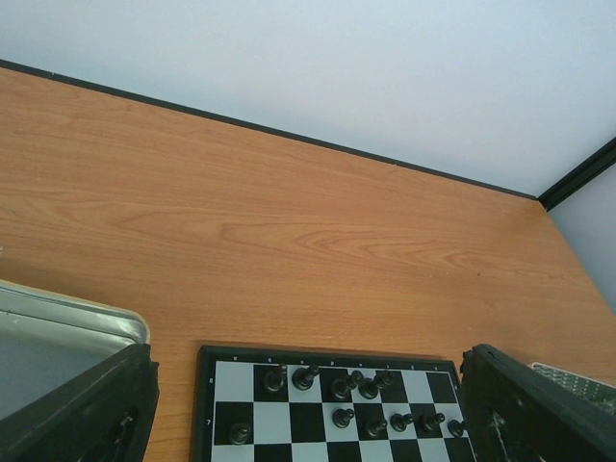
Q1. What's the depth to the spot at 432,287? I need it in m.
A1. 0.507 meters.

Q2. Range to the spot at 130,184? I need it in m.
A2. 0.416 meters.

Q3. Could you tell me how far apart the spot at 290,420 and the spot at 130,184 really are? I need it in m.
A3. 0.296 meters.

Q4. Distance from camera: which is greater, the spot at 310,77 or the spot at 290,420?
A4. The spot at 310,77.

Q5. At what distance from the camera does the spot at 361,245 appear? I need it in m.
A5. 0.502 meters.

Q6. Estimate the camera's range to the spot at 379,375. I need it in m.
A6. 0.338 meters.

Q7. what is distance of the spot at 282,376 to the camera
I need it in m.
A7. 0.326 meters.

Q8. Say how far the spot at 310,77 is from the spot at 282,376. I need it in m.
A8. 0.417 meters.

